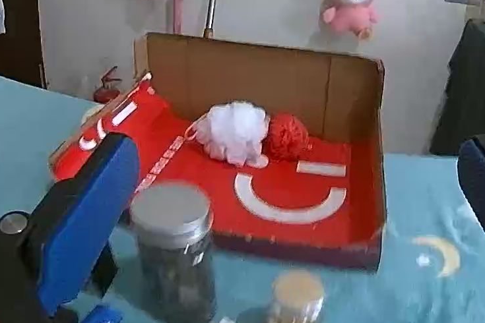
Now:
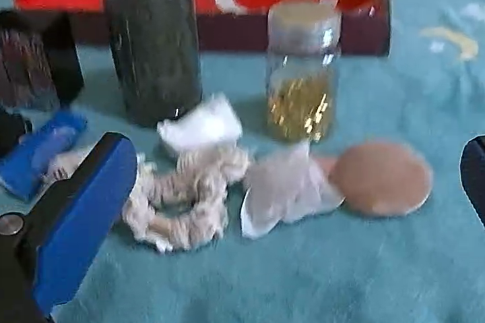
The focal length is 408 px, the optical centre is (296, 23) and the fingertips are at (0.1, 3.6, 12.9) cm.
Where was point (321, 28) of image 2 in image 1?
[313, 306]
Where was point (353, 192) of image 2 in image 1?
out of view
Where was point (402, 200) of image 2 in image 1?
out of view
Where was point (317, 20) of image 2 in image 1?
[309, 301]
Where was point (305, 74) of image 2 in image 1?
[297, 321]
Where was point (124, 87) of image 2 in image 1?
[149, 282]
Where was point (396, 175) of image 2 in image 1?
out of view
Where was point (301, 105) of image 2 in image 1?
out of view
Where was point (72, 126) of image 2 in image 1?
[111, 320]
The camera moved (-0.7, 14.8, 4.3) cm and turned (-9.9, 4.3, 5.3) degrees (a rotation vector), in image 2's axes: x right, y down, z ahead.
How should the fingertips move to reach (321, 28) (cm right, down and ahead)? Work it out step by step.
In image 1: (313, 306)
Lens distortion: too large to triangulate
Estimated depth ~ 21.6 cm
Right of the camera = (x - centre x) * depth / focal length = (321 - 296) * 21.6 / 408 = 1.3 cm
Down from the camera = (y - centre y) * depth / focal length = (28 - 23) * 21.6 / 408 = 0.3 cm
From the fingertips = (right, down, depth) - fingertips = (1.3, 0.3, 21.6) - (0.1, 3.6, 12.9) = (1.2, -3.3, 8.7) cm
Between the fingers? no
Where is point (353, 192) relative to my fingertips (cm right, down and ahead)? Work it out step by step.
In image 1: out of view, so can't triangulate
Estimated depth ~ 19.2 cm
Right of the camera ~ 2.9 cm
Down from the camera ~ 8.5 cm
From the fingertips = (right, down, depth) - fingertips = (2.9, 8.5, 19.2) - (0.1, 3.6, 12.9) = (2.8, 4.9, 6.3) cm
Between the fingers? no
